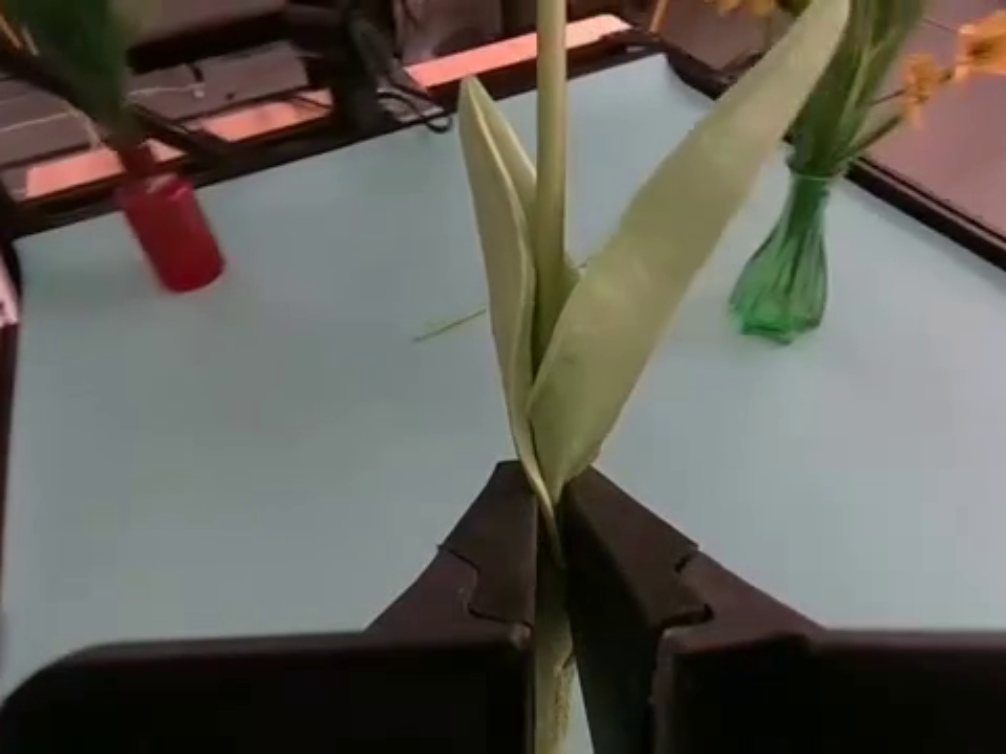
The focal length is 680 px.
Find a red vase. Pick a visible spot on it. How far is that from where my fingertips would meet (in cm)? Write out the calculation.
Where the fingertips would meet: pixel (564, 493), depth ≈ 10.9 cm
Red vase: pixel (158, 200), depth ≈ 52.4 cm
Ahead = object depth - fingertip depth = 52.4 - 10.9 = 41.5 cm
Right of the fingertips ≈ -27.4 cm
Down from the fingertips ≈ -15.6 cm
Distance = √(ahead² + right² + down²) = √(41.5² + (-27.4)² + (-15.6)²) = 52.1 cm
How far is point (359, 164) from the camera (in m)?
0.708
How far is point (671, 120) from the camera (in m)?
0.720
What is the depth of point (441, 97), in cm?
78.1
